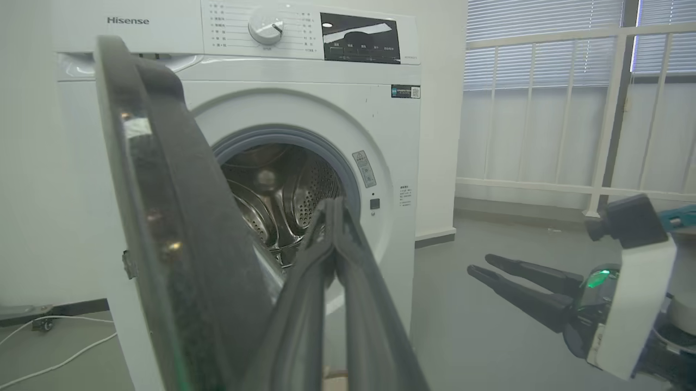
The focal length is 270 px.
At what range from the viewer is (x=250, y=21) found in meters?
0.417

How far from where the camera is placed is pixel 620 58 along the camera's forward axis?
1.312 m

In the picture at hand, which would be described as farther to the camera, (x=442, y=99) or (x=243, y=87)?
(x=442, y=99)

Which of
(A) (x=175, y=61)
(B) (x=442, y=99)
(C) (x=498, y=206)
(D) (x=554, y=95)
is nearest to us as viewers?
(A) (x=175, y=61)

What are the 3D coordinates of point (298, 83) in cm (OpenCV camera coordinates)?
(-8.4, -18.2, 46.7)

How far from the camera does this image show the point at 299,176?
89.9 cm

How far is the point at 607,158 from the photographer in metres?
1.431

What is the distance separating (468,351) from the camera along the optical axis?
30.16 inches

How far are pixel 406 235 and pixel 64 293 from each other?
1.238 metres

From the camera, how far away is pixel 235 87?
1.425 ft

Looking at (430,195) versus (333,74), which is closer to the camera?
(333,74)

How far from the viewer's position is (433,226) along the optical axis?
1.420m

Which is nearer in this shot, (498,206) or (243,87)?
(243,87)

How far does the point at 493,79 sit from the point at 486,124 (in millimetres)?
278

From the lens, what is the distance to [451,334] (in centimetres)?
83.1

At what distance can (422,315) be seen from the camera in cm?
91.9

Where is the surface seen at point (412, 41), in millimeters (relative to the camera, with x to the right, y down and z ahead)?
(133, -295, 534)

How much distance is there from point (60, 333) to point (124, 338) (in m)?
0.745

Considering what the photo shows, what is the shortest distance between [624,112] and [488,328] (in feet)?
4.737

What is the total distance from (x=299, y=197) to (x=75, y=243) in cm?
79.8

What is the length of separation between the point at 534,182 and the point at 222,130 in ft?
6.097

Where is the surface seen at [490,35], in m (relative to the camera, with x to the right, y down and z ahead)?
(0.878, -0.929, 1.597)

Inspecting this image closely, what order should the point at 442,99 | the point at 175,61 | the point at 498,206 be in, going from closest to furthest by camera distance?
the point at 175,61
the point at 442,99
the point at 498,206
